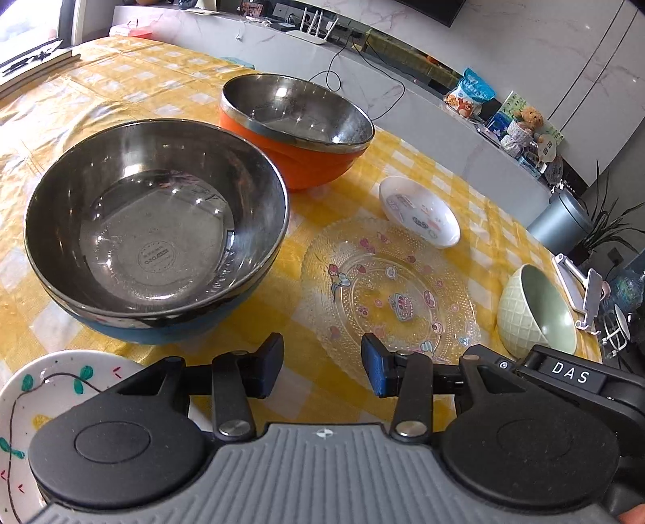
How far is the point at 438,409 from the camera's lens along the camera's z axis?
0.17 meters

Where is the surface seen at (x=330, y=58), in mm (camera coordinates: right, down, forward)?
(33, -970, 1141)

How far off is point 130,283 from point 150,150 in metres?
0.08

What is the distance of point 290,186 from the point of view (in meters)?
0.22

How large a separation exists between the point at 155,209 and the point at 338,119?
6.88 inches

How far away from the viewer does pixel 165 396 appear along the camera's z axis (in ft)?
0.22

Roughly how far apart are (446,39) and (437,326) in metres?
1.53

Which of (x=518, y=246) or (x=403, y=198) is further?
(x=518, y=246)

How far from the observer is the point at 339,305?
0.19 m

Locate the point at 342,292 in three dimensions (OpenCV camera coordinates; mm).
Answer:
(13, 15, 200)

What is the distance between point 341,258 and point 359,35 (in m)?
1.56

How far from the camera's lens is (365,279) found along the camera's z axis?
21.5 cm

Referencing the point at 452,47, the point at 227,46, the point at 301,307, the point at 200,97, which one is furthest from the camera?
the point at 227,46

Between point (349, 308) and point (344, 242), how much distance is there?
55 millimetres

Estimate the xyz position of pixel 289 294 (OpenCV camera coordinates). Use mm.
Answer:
(-21, 16, 186)

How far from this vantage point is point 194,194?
14.4 cm

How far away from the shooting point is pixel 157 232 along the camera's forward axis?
5.15 inches

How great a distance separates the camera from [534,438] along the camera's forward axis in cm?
4.6

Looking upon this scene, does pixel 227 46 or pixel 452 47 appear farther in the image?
pixel 227 46

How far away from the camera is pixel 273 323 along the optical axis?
17.0 centimetres

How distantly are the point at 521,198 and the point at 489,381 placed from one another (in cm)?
152.7

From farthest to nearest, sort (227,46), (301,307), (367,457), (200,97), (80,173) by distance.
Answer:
1. (227,46)
2. (200,97)
3. (301,307)
4. (80,173)
5. (367,457)

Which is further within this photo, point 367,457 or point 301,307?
point 301,307
